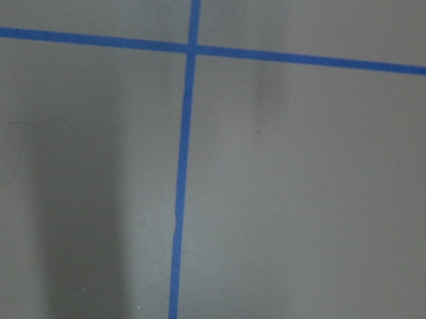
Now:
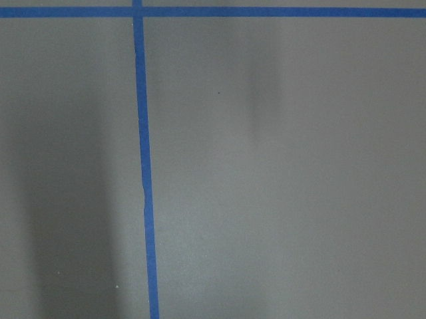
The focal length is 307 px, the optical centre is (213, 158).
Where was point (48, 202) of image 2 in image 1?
[84, 220]
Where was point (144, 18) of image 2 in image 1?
[197, 55]
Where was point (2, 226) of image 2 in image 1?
[36, 239]
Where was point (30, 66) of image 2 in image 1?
[84, 89]
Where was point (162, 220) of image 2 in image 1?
[189, 248]
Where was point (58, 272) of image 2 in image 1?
[84, 288]
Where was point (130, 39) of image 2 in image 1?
[181, 73]
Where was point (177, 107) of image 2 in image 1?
[217, 141]
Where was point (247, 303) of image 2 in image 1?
out of view
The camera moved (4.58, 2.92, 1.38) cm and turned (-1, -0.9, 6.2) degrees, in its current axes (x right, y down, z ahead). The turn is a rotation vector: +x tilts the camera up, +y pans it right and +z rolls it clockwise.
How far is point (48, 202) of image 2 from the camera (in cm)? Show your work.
Same point in image 1: (84, 220)
Lens distortion: small
Without the rotation = (84, 220) rotated by (1, 0.9, -6.2) degrees = (97, 227)
Parallax in x = 97 - 48 = 49 px
Pixels from centre = 97 - 213 = -116 px
Depth = (focal length × move right - pixels from centre × move ahead) / parallax = (307 × 4.58 - (-116) × 1.38) / 49 = (1406.06 - (-160.08)) / 49 = 1566.14 / 49 = 32.0 cm
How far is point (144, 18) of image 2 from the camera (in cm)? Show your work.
Same point in image 1: (197, 55)
Lens distortion: small
Without the rotation = (197, 55) rotated by (1, 0.9, -6.2) degrees = (190, 51)
Parallax in x = 190 - 144 = 46 px
Pixels from centre = 190 - 213 = -23 px
Depth = (focal length × move right - pixels from centre × move ahead) / parallax = (307 × 4.58 - (-23) × 1.38) / 46 = (1406.06 - (-31.74)) / 46 = 1437.8 / 46 = 31.3 cm
